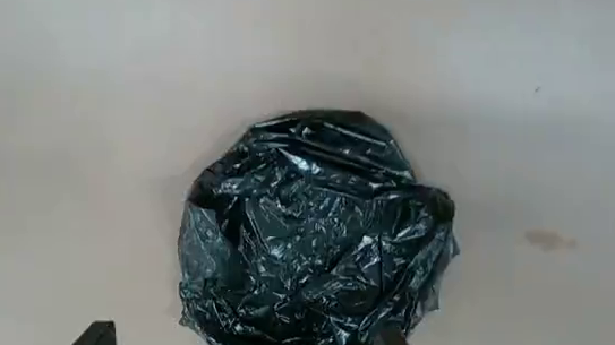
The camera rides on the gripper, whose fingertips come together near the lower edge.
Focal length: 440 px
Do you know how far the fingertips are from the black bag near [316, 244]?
Approximately 40.9 centimeters.
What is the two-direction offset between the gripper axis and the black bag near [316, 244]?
Right 5.9 centimeters, down 7.2 centimeters.
